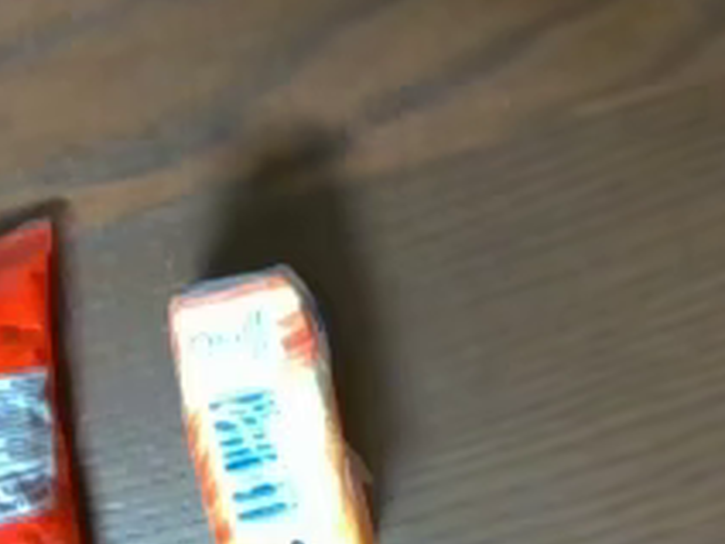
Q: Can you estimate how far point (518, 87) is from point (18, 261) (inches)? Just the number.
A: 4.7
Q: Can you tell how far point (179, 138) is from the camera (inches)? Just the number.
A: 10.1
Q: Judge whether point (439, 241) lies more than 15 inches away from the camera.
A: no
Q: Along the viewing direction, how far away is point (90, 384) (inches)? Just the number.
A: 10.1
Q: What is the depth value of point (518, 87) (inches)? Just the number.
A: 10.2
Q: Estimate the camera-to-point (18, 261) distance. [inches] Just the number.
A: 9.7
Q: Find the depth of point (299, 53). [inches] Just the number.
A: 10.1
